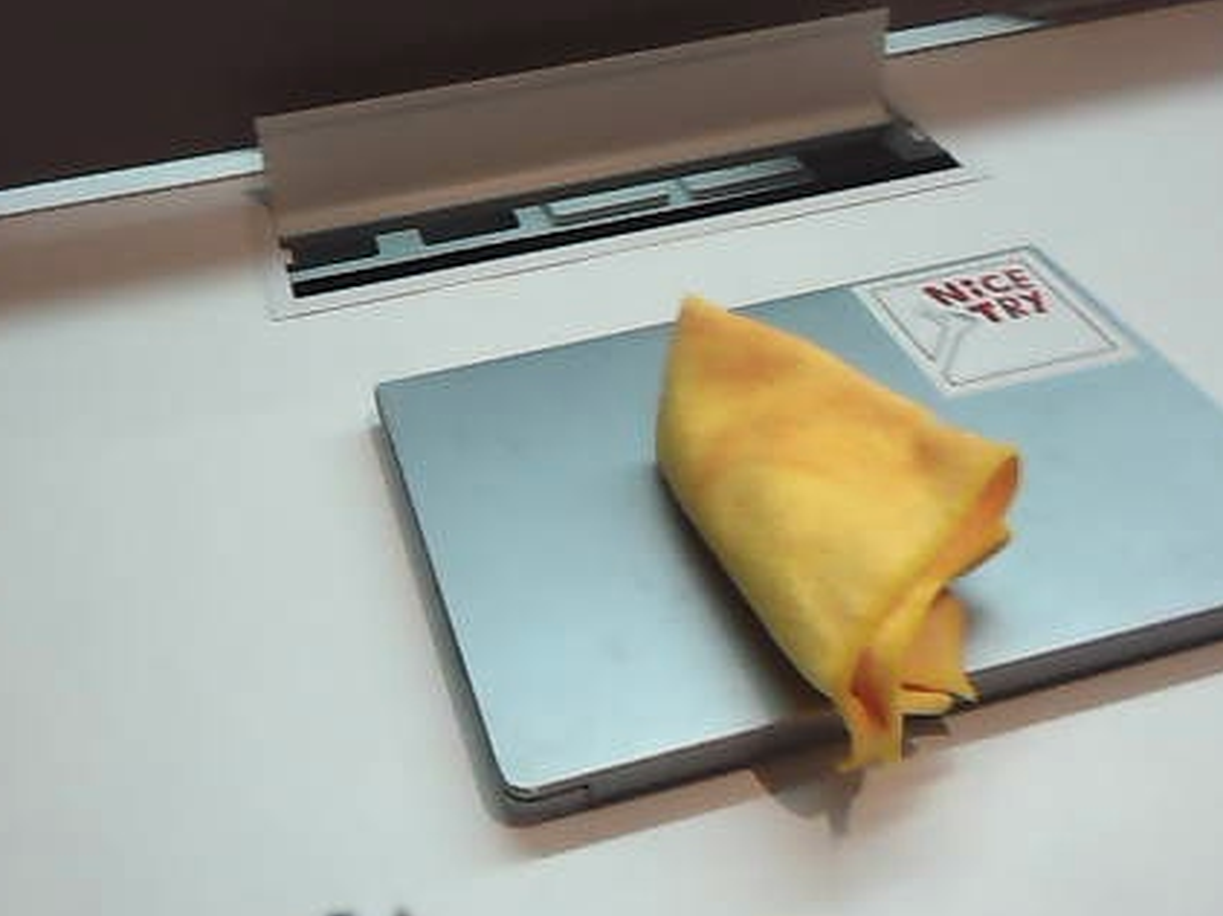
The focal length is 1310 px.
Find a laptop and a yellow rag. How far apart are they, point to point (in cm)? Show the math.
Laptop: at (575, 584), depth ≈ 47.6 cm
Yellow rag: at (836, 502), depth ≈ 42.5 cm
Difference in the image plane ≈ 8.7 cm
Depth difference = 47.6 − 42.5 = 5.1 cm
Straight-line distance = √(difference in the image plane² + depth difference²) = √(8.7² + 5.1²) = 10.1 cm
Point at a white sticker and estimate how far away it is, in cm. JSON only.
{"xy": [986, 311], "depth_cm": 58.8}
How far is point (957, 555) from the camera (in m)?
0.414
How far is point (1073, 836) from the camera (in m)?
0.409
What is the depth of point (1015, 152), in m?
0.733
